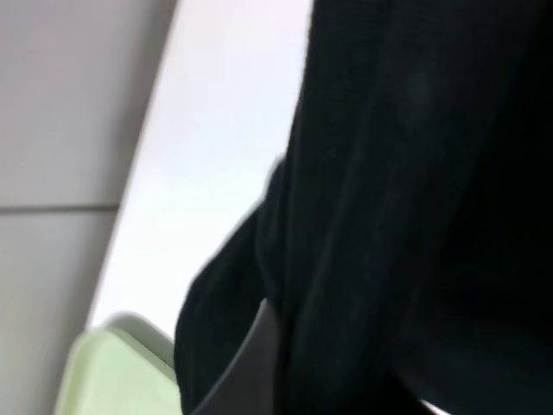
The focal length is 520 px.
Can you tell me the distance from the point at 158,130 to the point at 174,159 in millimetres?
23

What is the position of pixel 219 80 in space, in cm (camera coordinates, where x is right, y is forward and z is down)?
(-3.0, 28.6, -6.7)

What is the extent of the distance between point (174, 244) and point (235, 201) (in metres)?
0.05

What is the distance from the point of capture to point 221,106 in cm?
28.5

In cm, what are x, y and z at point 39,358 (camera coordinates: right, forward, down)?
(-17.5, 39.4, 11.4)

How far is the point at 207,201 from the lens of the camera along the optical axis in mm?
291

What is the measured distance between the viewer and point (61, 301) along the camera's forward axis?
1.263 ft

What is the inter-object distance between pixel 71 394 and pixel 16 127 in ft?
0.62

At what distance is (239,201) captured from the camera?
27.7 centimetres

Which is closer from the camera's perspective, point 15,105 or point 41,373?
point 15,105

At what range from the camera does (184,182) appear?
0.30 meters

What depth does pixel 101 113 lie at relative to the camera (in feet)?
1.11

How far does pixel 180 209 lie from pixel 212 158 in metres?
0.04

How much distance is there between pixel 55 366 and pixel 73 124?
7.69 inches

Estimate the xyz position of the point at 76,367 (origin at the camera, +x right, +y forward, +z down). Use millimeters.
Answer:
(-136, 364, 111)

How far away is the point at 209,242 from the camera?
290 millimetres

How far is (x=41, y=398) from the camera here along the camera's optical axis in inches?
16.24

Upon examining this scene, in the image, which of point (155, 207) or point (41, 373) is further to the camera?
point (41, 373)

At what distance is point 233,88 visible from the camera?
0.28 metres

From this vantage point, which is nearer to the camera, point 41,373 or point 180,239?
point 180,239

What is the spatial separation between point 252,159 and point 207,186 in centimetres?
3.5
